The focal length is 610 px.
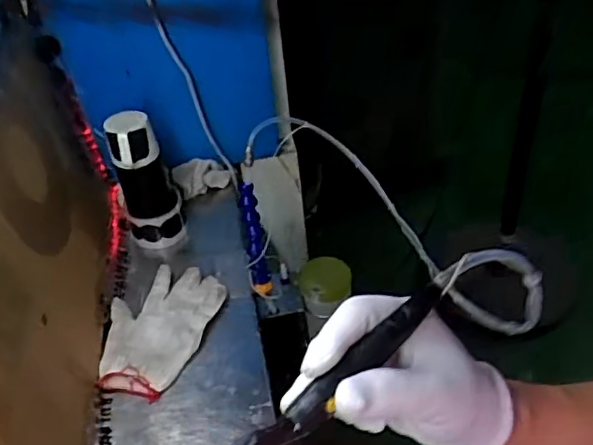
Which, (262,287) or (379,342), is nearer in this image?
(379,342)

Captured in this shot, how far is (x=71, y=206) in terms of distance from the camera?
81.5 cm

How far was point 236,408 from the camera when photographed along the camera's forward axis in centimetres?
70.2

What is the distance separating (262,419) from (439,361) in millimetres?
416

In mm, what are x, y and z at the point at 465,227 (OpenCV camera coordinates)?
(509, 15, 1835)

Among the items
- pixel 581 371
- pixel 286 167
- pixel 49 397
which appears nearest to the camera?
pixel 49 397

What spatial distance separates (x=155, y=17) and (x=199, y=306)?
1.334ft

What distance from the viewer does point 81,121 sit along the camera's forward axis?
913 mm

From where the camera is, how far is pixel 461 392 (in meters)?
0.310

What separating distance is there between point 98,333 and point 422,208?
120.9cm

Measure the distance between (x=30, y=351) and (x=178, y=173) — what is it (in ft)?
1.523

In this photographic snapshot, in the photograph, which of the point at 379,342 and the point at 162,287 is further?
the point at 162,287

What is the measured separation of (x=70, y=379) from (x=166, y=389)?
4.33 inches

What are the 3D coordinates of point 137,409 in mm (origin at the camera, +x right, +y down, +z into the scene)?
(-183, 216, 705)

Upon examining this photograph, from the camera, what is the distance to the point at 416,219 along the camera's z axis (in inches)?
71.50

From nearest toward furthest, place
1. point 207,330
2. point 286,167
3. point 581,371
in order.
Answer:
1. point 207,330
2. point 286,167
3. point 581,371

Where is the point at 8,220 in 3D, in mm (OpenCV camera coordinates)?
(-286, -2, 608)

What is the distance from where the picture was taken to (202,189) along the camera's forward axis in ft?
3.311

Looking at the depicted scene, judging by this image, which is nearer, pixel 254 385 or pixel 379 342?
pixel 379 342

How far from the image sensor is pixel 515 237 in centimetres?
160.9

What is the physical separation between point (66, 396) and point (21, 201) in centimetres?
21.4

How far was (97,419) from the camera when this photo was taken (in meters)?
0.690

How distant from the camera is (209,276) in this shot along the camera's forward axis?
0.834 meters
